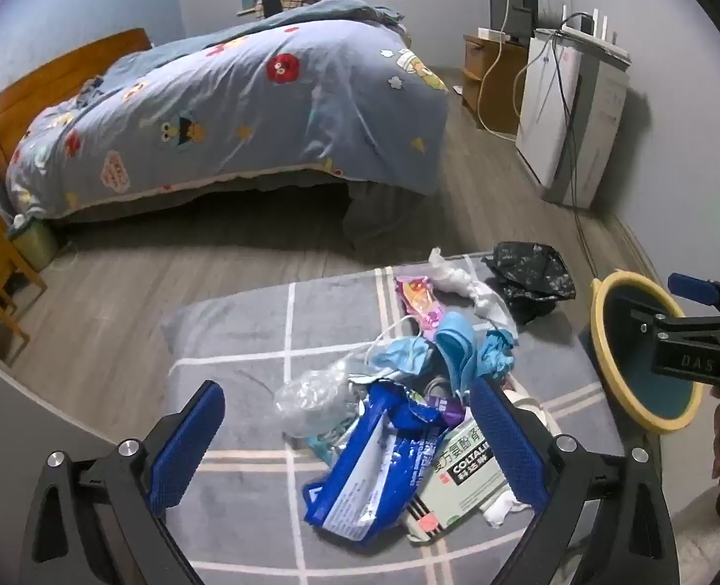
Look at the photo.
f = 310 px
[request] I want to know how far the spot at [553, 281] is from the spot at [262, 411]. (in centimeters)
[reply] 38.2 cm.
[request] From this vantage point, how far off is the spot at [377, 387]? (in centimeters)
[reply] 24.9 cm.
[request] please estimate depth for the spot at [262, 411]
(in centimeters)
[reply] 29.9 cm.
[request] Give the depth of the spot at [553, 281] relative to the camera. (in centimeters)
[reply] 33.5 cm.
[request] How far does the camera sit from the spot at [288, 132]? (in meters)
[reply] 0.602 m.
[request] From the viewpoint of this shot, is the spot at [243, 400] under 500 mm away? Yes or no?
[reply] Yes.
